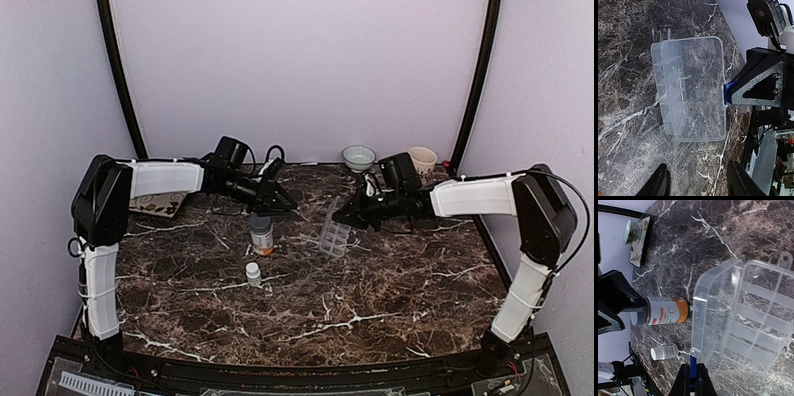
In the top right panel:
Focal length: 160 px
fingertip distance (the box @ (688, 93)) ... 91mm
